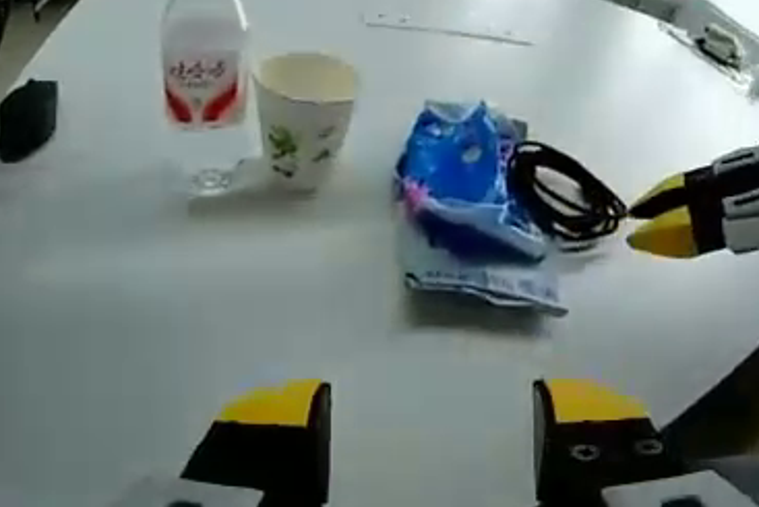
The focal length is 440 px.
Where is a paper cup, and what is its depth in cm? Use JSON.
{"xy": [317, 125], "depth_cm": 26.0}
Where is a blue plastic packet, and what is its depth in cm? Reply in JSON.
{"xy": [458, 201], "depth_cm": 27.4}
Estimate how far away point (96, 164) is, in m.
0.258
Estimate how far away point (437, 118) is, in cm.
36.7
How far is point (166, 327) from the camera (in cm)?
19.7
